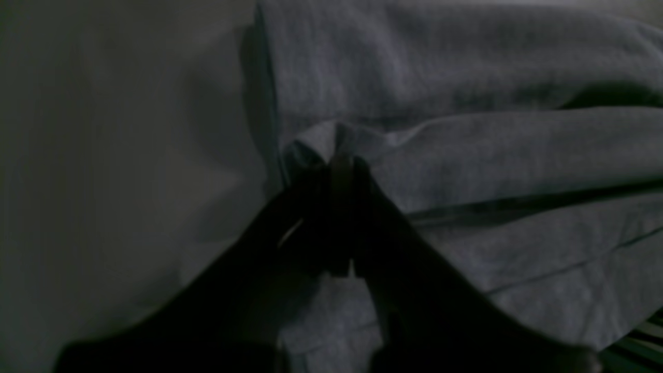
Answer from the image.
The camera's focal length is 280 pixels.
distance from pixel (x=89, y=313) to pixel (x=12, y=170) (cm):
7.1
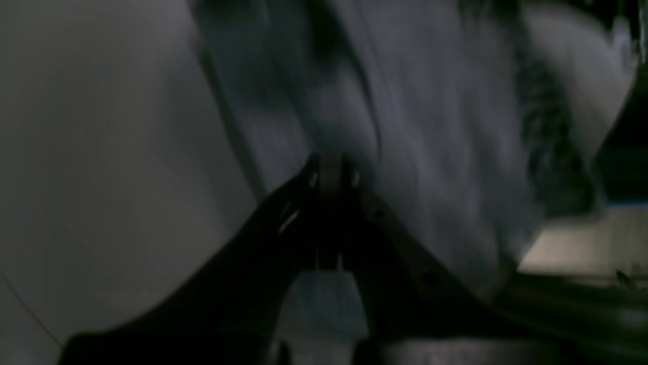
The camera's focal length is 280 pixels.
distance from pixel (x=173, y=194) to pixel (x=164, y=51) (cm):
8.5
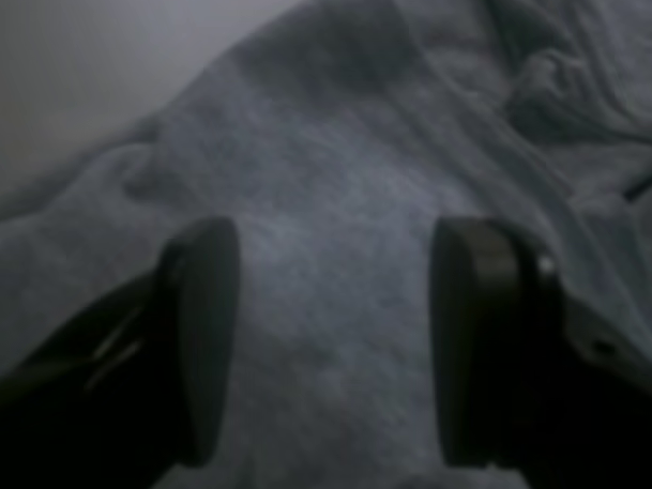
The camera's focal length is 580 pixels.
distance from pixel (x=82, y=41) to pixel (x=346, y=201) (cm):
11.0
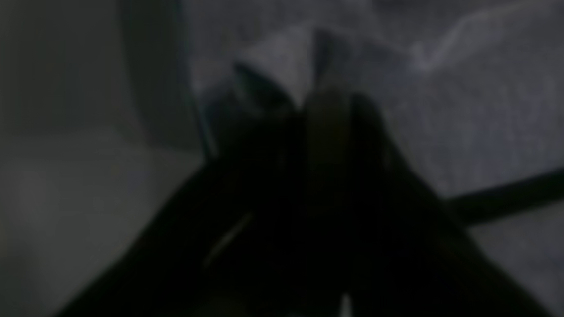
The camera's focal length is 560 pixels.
distance from pixel (x=48, y=31) to pixel (x=105, y=37) (cm):
1.5
